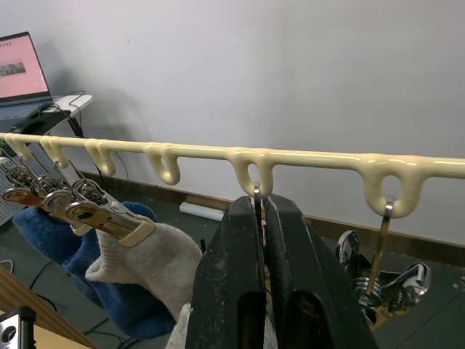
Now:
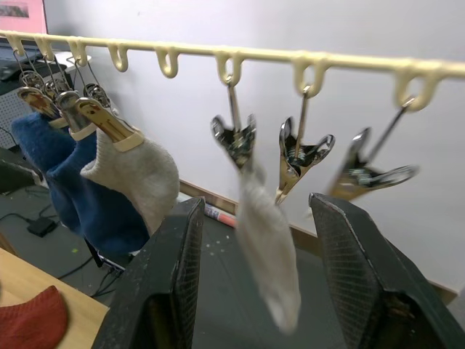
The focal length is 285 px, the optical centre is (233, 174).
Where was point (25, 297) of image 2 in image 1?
out of view
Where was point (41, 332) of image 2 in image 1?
out of view
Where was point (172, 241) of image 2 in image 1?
on the gripper
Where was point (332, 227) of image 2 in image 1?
on the gripper
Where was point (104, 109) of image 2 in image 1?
moved
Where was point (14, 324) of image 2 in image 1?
out of view
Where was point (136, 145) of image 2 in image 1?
moved
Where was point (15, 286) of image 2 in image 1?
out of view
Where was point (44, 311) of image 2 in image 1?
out of view
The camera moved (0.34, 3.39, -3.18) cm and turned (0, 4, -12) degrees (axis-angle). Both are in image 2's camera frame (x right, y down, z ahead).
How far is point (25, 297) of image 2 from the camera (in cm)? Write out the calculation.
Same point in image 1: out of view, so can't triangulate
Depth by eye ≈ 30.9 cm
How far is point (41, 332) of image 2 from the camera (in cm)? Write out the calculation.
Same point in image 1: out of view, so can't triangulate
Depth by eye ≈ 27.7 cm
